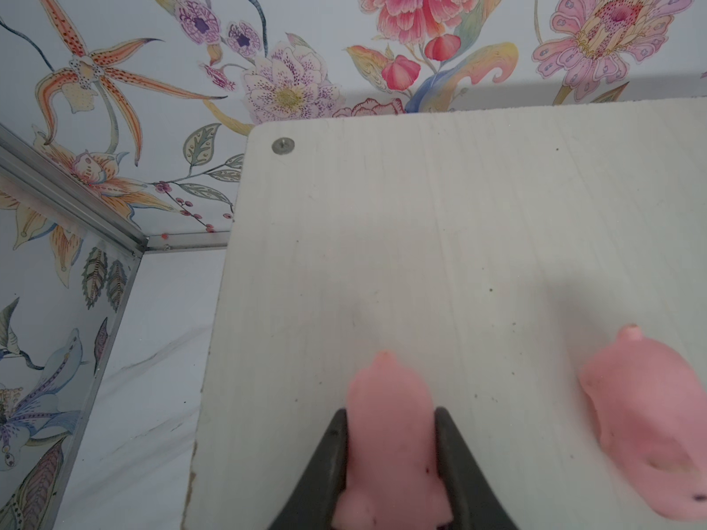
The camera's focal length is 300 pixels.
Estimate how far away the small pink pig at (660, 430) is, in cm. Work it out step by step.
Real size ≈ 3.3 cm
Opposite edges: (624, 473), (701, 385)
Size in pixels = √((701 − 624)² + (473 − 385)²) = 117 px
Distance from the camera = focal length × real size ÷ size in pixels = 300 × 3.3 ÷ 117 = 8.5 cm
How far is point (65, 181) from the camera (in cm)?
41.8
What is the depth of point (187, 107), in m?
0.361
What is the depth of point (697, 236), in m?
0.138
